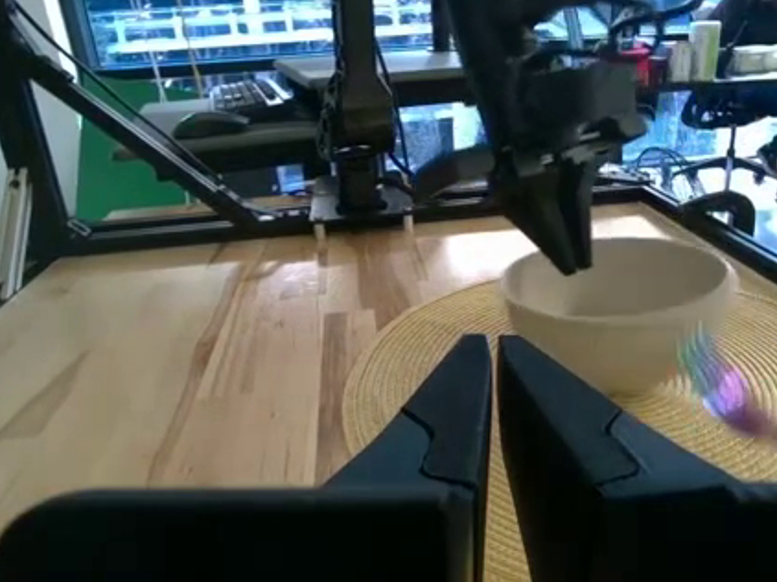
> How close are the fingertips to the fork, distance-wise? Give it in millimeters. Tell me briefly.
About 348 mm.
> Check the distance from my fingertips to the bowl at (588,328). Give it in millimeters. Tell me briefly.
About 244 mm straight-line.
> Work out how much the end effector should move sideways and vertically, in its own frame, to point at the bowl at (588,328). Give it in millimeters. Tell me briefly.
Move 73 mm to the right and 103 mm down.
